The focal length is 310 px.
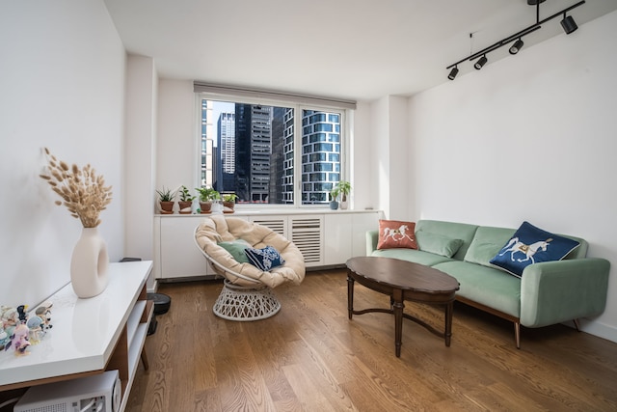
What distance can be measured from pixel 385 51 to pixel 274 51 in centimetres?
111

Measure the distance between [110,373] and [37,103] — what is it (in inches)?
46.9

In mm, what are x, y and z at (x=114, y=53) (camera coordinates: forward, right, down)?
(2656, -1666, -1307)

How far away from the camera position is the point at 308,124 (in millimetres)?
4801

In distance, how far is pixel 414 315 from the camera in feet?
9.25

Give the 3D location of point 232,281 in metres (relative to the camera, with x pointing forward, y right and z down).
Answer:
(2.62, -0.64, 0.64)

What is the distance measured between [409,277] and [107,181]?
99.8 inches

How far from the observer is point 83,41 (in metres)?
1.92

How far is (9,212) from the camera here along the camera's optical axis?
3.91 feet

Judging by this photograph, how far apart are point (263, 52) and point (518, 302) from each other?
3123mm

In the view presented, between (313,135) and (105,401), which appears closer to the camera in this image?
(105,401)

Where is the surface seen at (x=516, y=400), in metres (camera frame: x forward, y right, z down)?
(1.66, 1.12, 1.05)

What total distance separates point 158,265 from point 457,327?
3174 millimetres

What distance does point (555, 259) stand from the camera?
243cm

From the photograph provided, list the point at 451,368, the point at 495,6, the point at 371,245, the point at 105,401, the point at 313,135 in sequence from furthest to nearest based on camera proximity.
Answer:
1. the point at 313,135
2. the point at 371,245
3. the point at 495,6
4. the point at 451,368
5. the point at 105,401

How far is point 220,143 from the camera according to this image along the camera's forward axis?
4.38 metres

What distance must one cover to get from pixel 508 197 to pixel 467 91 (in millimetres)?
1366

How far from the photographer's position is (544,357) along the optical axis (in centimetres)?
213

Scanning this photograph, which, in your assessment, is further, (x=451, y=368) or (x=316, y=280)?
(x=316, y=280)

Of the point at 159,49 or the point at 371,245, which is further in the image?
the point at 371,245

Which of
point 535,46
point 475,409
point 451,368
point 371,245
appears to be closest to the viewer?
point 475,409

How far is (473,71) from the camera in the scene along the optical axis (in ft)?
11.7

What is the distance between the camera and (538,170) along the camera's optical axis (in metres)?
2.92
